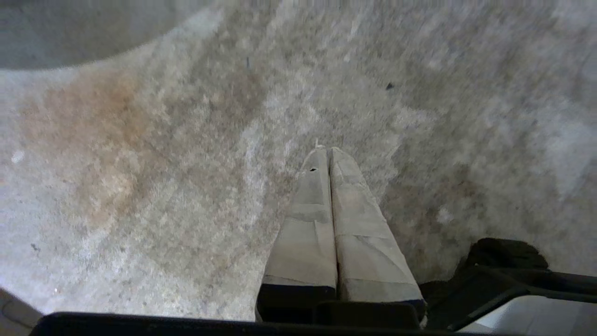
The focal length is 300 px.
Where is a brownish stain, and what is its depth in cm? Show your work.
Pixel: (84, 124)
Endpoints: (66, 84), (127, 208)
Apparent size = sqrt((127 - 66)**2 + (208 - 84)**2) = 138 px
Actual size ~ 24.4 cm
Distance = focal length * actual size / apparent size = 300 * 24.4 / 138 = 53.0 cm
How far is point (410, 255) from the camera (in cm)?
54.9
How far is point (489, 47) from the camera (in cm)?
51.2
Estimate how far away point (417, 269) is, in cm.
55.2
